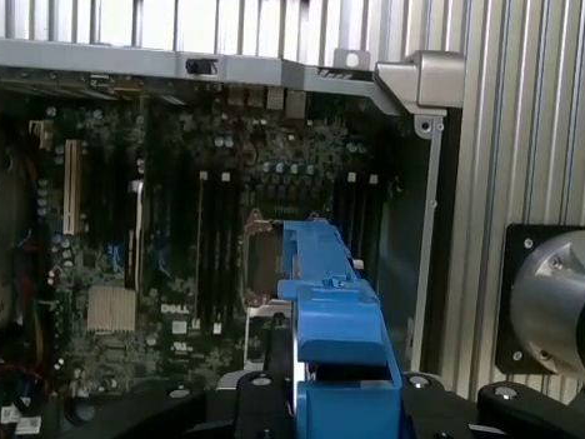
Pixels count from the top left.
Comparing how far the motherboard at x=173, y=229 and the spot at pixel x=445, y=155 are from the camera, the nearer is the spot at pixel x=445, y=155.
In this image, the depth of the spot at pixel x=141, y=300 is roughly 476 millimetres.
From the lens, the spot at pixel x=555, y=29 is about 495 millimetres away.
